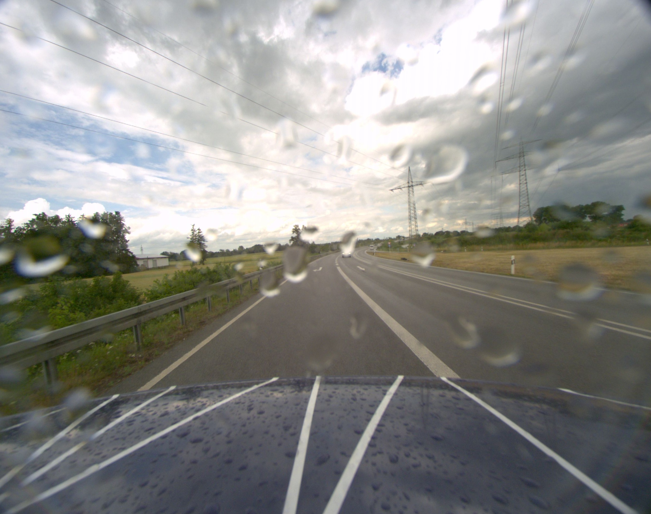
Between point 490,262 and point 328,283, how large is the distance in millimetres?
18437

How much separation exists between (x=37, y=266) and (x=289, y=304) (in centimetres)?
11401

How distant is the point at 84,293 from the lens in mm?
6791

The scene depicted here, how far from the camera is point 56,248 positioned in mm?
76723

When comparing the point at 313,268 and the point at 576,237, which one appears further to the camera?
the point at 576,237

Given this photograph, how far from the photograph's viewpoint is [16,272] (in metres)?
76.6

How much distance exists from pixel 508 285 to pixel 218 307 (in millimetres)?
11548

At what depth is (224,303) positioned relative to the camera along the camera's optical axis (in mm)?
8422

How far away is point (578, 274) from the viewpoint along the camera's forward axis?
42.6ft

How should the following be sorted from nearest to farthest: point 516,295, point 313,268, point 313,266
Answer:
point 516,295 < point 313,268 < point 313,266

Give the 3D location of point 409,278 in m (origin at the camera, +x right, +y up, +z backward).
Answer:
(4.70, -1.18, -13.78)

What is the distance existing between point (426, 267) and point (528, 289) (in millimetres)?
11873

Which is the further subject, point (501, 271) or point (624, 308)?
point (501, 271)

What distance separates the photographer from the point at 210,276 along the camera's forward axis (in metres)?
11.8

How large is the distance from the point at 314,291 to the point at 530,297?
7.38 metres

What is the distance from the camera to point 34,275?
246 feet

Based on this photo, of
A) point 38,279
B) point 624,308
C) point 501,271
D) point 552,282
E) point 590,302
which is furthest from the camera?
point 38,279

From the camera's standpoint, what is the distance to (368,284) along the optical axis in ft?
38.9

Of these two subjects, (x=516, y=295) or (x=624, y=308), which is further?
(x=516, y=295)

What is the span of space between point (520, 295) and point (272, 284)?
33.3 feet

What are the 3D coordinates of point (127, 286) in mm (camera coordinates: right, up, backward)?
(-6663, -978, -7984)

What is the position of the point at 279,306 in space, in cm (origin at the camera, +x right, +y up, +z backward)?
(-145, -154, -763)

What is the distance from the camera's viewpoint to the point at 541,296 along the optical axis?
792 cm
